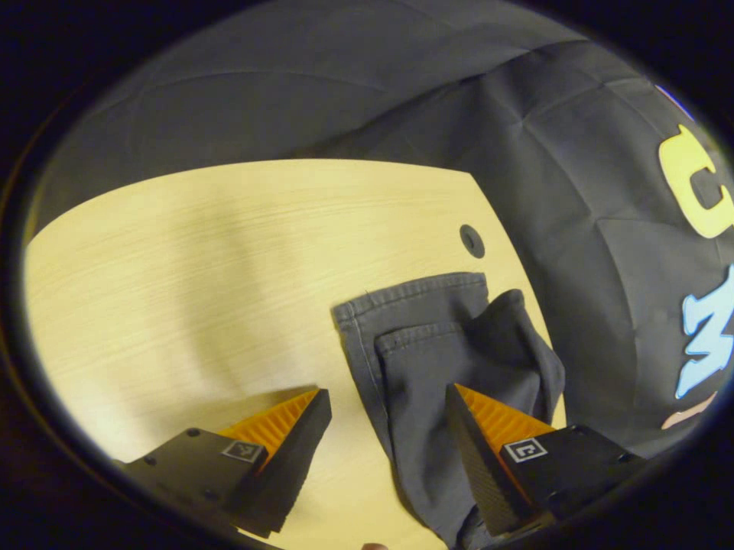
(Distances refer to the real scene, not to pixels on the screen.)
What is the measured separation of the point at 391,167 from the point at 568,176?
538 millimetres

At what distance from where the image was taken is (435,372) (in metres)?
0.22

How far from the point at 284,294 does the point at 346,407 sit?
0.12 meters

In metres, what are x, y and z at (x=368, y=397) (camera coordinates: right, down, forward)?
(0.000, 0.124, 0.194)

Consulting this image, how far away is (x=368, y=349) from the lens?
21.2 centimetres

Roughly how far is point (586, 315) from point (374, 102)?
0.99 m

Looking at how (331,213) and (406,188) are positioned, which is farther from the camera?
(406,188)

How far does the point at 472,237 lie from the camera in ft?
1.24

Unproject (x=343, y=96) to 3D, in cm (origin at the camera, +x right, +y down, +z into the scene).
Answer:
(-8.9, -63.1, 56.7)

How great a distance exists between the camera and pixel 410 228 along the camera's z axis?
30.8 cm

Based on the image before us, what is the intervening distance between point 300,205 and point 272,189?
3.8 cm

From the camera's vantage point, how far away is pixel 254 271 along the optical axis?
193 millimetres

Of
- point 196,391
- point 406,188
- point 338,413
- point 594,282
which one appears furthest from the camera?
point 594,282

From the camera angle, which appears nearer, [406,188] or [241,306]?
[241,306]

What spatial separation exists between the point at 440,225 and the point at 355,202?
0.14 meters

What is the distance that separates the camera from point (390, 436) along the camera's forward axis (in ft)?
0.60

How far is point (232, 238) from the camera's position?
19.4cm

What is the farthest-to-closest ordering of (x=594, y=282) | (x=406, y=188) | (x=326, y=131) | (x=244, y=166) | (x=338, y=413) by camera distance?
(x=326, y=131) → (x=594, y=282) → (x=406, y=188) → (x=244, y=166) → (x=338, y=413)

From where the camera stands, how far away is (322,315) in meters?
0.21

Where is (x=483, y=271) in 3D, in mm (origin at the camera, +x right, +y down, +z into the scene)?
(187, -7, 363)

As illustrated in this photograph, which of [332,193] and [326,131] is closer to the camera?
[332,193]

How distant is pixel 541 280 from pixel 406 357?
57.1 cm

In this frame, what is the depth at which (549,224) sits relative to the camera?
527 millimetres
